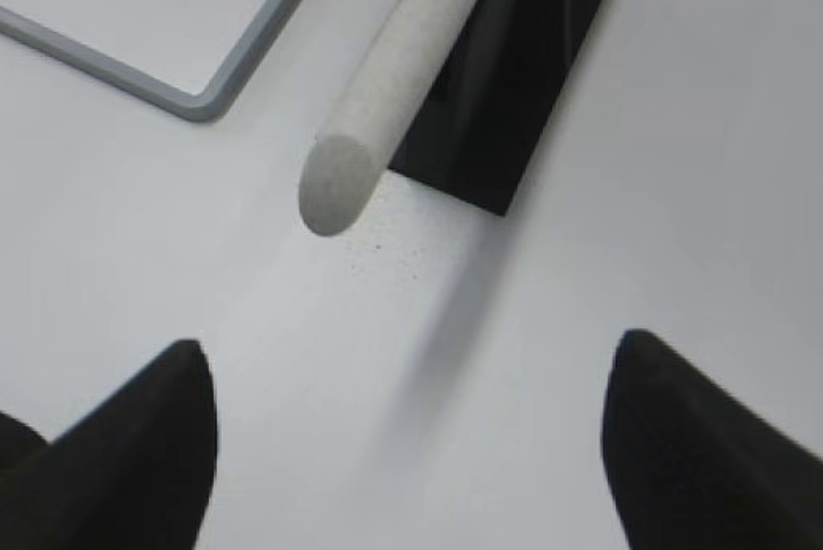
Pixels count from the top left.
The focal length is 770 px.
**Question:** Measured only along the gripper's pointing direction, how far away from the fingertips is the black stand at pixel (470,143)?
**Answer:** 235 millimeters

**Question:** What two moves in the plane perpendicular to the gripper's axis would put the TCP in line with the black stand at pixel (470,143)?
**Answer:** right 30 millimeters, then down 33 millimeters

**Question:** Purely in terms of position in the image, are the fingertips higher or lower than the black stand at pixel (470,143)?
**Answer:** lower

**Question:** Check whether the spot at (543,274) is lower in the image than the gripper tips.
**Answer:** no

